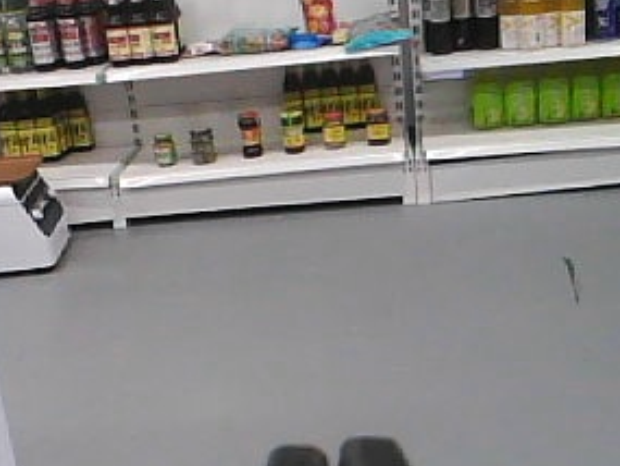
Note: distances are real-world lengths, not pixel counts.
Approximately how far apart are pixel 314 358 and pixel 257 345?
15.6 cm

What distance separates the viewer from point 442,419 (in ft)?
6.593

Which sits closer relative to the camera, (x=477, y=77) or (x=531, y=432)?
(x=531, y=432)

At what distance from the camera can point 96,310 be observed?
2701 mm

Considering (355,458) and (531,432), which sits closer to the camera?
(355,458)

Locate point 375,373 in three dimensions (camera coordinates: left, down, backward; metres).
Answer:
(-0.135, 0.291, -2.215)

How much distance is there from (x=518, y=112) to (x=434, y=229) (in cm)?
57.6

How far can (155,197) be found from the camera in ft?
10.772

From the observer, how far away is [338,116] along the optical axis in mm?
3372

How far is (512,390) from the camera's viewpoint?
2.085 meters

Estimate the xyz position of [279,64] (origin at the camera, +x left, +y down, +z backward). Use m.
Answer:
(0.090, -0.503, -3.216)

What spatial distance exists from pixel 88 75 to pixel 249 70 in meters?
0.537

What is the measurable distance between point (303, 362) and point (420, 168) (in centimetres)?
108.6

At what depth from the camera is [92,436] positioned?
207.7 centimetres

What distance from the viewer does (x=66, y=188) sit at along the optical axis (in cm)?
328.6

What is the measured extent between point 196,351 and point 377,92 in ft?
4.421

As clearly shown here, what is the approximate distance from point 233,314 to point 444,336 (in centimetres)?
53.5

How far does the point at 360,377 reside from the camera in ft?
7.218

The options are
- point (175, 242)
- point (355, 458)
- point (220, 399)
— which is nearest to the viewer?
point (355, 458)

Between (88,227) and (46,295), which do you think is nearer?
(46,295)

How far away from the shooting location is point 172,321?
8.448ft

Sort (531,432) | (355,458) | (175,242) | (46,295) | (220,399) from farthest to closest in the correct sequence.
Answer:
(175,242) → (46,295) → (220,399) → (531,432) → (355,458)

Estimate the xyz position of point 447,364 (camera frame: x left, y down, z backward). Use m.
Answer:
(-0.284, 0.274, -2.216)
